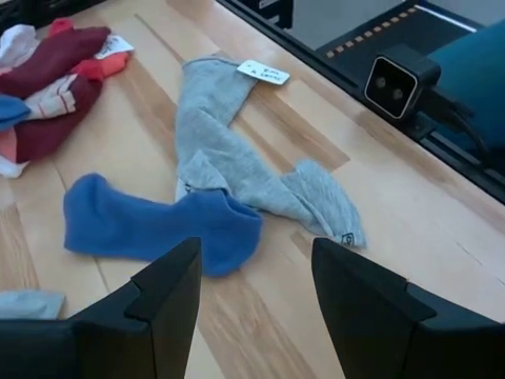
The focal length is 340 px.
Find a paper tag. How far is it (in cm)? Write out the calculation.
Position in the image: (263, 72)
Edge pixels: (240, 64), (287, 81)
Size in the image = √((287 - 240)² + (81 - 64)²) = 50 px
True size ≈ 5.3 cm
Depth = focal length · true size / size in the image = 340 · 5.3 / 50 = 36.0 cm
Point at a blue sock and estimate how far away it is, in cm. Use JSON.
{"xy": [156, 223], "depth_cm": 25.1}
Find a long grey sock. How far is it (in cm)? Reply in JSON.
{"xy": [235, 158], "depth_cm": 28.0}
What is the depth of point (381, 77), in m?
0.285
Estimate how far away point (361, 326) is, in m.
0.074
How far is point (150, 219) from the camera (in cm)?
25.1
